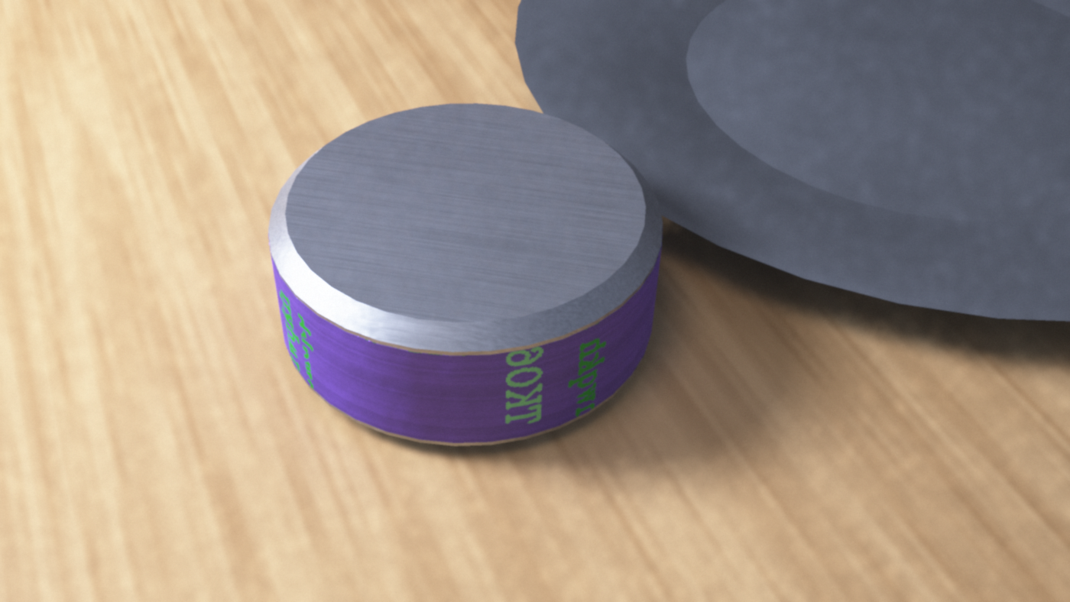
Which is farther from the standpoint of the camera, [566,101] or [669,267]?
[566,101]

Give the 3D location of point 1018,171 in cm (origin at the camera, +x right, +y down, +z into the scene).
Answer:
(13.0, -3.5, 32.7)

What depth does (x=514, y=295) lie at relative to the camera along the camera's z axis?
238 mm

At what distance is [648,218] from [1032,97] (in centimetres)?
16.1

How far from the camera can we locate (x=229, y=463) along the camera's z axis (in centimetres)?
25.0

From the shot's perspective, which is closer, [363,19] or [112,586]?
[112,586]

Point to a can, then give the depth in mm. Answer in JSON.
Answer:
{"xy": [466, 273], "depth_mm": 243}

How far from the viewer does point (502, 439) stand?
9.83 inches

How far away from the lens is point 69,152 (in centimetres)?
33.1

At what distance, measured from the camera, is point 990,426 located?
10.34 inches

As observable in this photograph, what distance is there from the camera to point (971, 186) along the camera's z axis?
32.1 cm

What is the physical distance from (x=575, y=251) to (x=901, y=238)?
93 mm

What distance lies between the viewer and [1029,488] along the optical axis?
0.820ft

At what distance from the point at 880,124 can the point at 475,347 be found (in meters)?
0.166

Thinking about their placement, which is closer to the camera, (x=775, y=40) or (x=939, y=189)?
(x=939, y=189)

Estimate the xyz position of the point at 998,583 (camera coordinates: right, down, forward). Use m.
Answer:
(0.089, 0.054, 0.232)

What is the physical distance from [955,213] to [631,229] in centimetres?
10.6

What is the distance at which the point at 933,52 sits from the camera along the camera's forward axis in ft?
1.225
